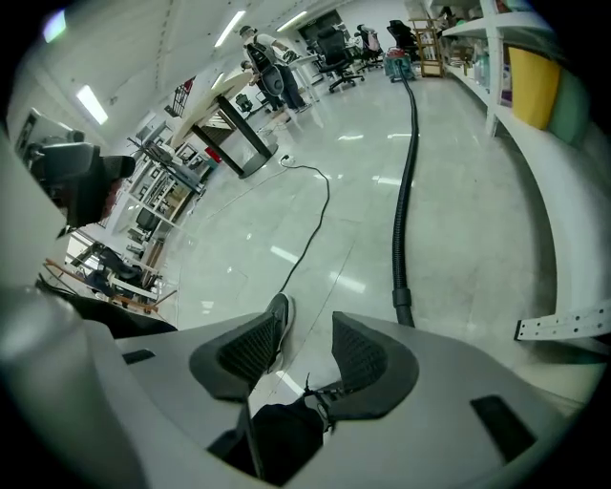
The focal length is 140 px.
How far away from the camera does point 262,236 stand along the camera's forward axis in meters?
0.79

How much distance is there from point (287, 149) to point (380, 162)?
94.0cm

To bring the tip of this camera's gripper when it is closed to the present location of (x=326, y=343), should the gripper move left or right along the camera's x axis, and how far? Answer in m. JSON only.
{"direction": "right", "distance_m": 0.083}

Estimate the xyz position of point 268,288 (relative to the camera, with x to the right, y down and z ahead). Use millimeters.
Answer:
(-145, 200, 597)

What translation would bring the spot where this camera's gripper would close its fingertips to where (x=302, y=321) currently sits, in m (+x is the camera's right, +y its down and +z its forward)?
(0.006, 0.220, 0.357)

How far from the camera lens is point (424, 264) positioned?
1.168 feet

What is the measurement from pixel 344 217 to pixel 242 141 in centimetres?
377.3

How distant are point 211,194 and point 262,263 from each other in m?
1.92

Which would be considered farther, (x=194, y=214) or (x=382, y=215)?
(x=194, y=214)

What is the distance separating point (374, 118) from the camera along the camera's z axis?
81.6cm

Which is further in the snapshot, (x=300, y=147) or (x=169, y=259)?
(x=169, y=259)

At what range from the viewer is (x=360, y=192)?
1.937 ft

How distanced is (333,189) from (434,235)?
474 mm

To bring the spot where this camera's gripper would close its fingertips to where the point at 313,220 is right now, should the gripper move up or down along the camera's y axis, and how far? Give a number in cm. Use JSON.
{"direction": "up", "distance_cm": 15.4}

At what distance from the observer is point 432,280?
32.5 centimetres

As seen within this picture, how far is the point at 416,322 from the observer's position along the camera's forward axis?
303 millimetres

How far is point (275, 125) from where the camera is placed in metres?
2.15

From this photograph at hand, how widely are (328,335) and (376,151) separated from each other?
0.88 m

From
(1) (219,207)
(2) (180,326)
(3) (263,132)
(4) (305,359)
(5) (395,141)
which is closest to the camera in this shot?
(4) (305,359)

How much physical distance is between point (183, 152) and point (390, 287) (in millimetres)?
4940

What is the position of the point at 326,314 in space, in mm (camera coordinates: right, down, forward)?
(79, 234, 437)

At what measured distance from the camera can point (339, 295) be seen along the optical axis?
448 mm

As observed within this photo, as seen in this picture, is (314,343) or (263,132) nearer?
(314,343)

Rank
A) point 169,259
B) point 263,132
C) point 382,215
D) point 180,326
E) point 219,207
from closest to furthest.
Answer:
point 382,215, point 180,326, point 219,207, point 169,259, point 263,132

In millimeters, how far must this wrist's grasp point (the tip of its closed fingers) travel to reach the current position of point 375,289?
382

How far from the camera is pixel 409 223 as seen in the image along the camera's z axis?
1.414 feet

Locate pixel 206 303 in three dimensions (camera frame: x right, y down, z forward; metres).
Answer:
(-0.606, 0.385, 0.780)
